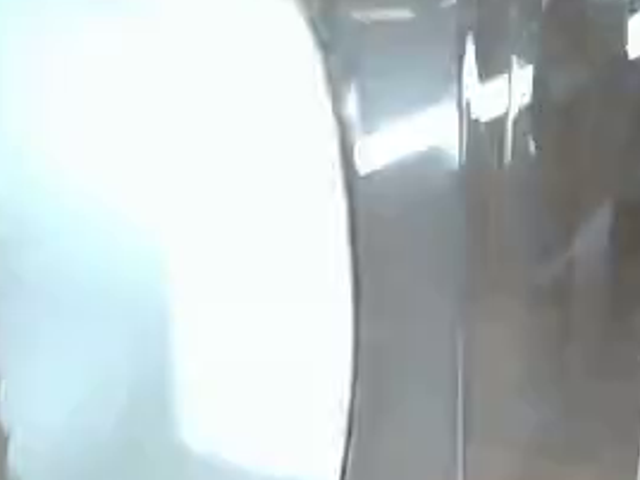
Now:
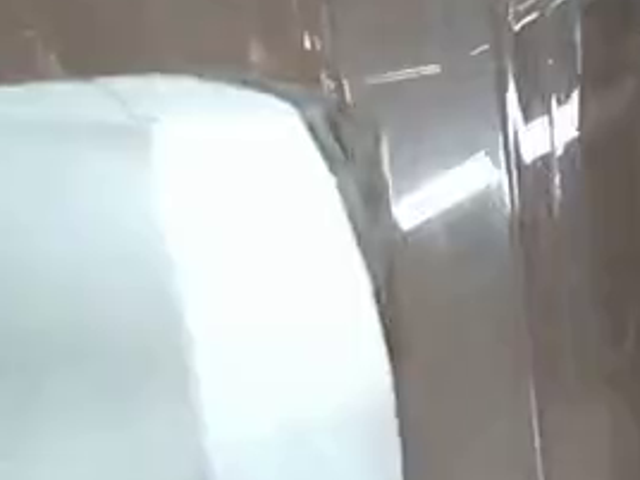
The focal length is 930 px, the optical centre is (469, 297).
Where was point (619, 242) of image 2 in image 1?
[548, 183]
